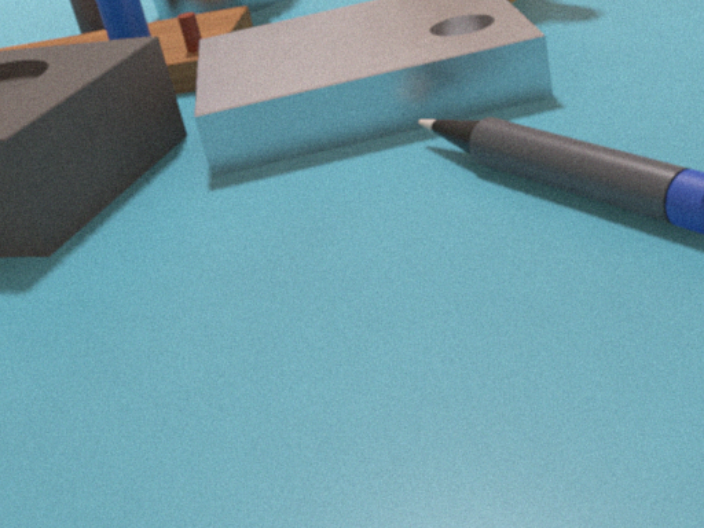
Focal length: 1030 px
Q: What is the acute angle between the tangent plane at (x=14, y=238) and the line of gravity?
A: 0 deg.
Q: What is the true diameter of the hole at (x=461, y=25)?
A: 23 millimetres.
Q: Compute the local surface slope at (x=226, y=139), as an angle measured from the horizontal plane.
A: 90 deg.
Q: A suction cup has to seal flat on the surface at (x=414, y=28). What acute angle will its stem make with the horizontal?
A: 90 deg.
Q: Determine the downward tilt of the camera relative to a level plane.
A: 28 deg.
